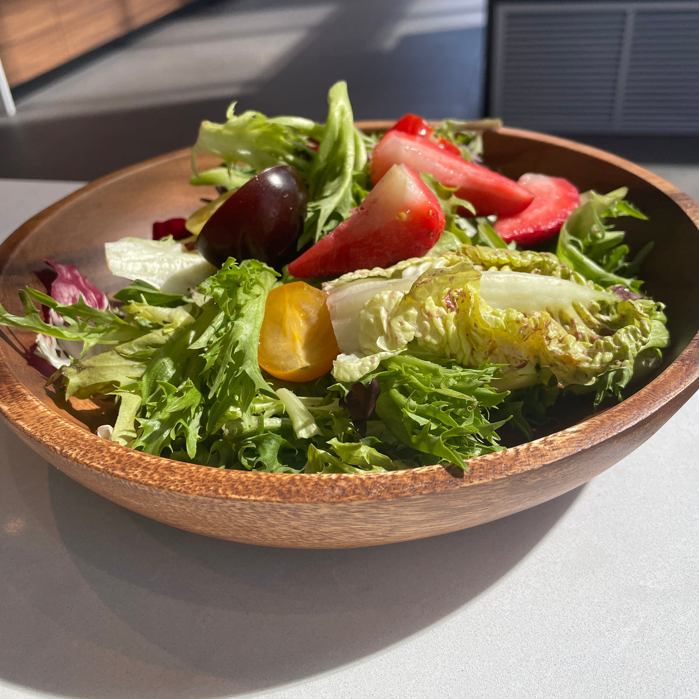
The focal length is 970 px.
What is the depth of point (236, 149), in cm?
27.7
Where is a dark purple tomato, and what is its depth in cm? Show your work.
Pixel: (258, 221)
Edge pixels: (207, 260), (304, 183)
Span in the image = √((304 − 207)² + (260 − 183)²) = 124 px
Physical span ≈ 3.1 cm
Depth = focal length × physical span ÷ span in the image = 970 × 3.1 ÷ 124 = 24.2 cm
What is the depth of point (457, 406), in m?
0.212
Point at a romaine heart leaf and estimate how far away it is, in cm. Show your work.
Pixel: (512, 321)
Edge pixels: (361, 310), (666, 332)
Span in the image = √((666 − 361)² + (332 − 310)²) = 306 px
Physical span ≈ 6.9 cm
Depth = focal length × physical span ÷ span in the image = 970 × 6.9 ÷ 306 = 21.9 cm
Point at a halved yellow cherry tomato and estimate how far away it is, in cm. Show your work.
Pixel: (296, 333)
Edge pixels: (295, 282), (298, 381)
Span in the image = √((298 − 295)² + (381 − 282)²) = 99 px
Physical span ≈ 2.3 cm
Depth = focal length × physical span ÷ span in the image = 970 × 2.3 ÷ 99 = 22.5 cm
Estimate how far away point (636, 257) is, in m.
0.268
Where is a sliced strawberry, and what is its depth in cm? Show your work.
Pixel: (451, 172)
Edge pixels: (377, 143), (528, 205)
Span in the image = √((528 − 377)² + (205 − 143)²) = 163 px
Physical span ≈ 4.5 cm
Depth = focal length × physical span ÷ span in the image = 970 × 4.5 ÷ 163 = 26.8 cm
